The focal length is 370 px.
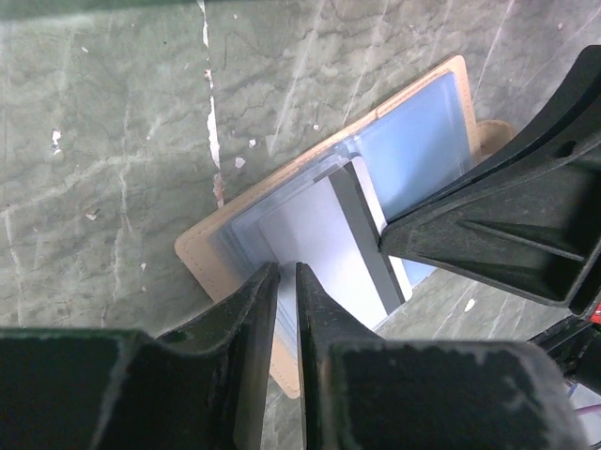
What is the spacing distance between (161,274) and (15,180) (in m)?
0.055

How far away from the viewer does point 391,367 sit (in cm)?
3.3

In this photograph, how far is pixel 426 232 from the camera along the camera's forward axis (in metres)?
0.165

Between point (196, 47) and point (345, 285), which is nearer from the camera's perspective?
point (196, 47)

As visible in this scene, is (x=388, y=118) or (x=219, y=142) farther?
(x=388, y=118)

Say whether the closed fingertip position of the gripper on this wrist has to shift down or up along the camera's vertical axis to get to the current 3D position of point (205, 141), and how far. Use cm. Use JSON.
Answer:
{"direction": "up", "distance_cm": 5.0}

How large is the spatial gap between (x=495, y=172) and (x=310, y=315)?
0.110 metres

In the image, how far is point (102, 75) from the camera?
110 mm

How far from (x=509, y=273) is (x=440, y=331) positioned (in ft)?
0.335

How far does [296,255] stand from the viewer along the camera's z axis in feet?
0.524

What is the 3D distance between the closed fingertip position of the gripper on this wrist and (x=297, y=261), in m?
0.012

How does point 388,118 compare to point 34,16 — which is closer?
point 34,16

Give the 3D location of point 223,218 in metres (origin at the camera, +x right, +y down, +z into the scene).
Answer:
(-0.030, -0.003, 0.144)

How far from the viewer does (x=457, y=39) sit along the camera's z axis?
0.176 metres

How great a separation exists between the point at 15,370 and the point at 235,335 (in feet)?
0.155

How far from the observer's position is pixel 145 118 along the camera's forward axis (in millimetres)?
119

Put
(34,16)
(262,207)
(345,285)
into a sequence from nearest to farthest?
(34,16), (262,207), (345,285)

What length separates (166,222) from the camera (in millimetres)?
134

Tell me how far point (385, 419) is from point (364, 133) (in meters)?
0.148

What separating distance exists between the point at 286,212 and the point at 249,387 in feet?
0.290

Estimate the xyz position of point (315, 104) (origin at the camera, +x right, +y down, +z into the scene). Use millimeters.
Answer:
(6, -50, 149)

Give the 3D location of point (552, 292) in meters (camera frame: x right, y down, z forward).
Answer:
(0.109, 0.028, 0.156)

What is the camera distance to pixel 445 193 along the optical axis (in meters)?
0.166

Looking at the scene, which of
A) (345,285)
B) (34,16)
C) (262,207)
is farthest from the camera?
(345,285)

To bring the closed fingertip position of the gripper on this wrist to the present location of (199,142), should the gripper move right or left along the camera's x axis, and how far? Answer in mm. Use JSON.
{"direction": "left", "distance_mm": 37}

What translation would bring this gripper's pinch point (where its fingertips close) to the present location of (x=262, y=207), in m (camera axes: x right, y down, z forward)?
(-0.016, -0.027, 0.001)

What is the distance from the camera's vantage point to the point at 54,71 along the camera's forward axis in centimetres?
10.4
